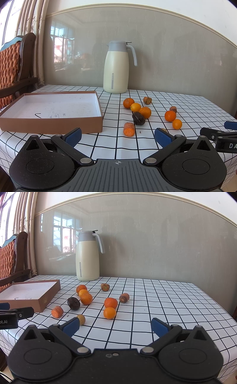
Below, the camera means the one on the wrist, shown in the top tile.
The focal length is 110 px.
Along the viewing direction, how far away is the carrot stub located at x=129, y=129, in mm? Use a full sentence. Seen from the camera, the carrot stub located at x=129, y=129 lies at a depth of 255 millimeters.
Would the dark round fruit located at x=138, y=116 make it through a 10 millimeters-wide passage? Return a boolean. false
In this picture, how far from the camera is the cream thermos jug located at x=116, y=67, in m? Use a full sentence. The depth of the cream thermos jug located at x=116, y=67 is 0.518 meters.
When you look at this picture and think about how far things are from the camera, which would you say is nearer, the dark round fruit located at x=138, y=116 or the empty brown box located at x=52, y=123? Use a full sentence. In this photo, of the dark round fruit located at x=138, y=116 and the empty brown box located at x=52, y=123, the one closer to the camera is the empty brown box.
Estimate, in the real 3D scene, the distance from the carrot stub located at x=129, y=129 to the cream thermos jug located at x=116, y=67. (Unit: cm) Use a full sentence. The vector from the carrot stub located at x=129, y=129 to the cream thermos jug located at x=116, y=67 has a length of 35.3 centimeters.
